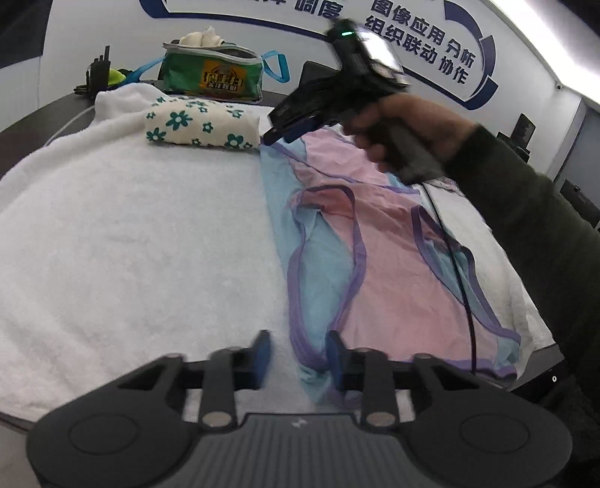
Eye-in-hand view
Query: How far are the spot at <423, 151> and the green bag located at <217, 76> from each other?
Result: 62.3 cm.
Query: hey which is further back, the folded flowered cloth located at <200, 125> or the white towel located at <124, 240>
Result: The folded flowered cloth.
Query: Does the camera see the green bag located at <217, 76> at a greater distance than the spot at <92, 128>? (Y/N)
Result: Y.
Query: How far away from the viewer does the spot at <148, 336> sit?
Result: 14.5 cm.
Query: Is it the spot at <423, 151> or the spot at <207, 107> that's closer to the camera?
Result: The spot at <423, 151>.
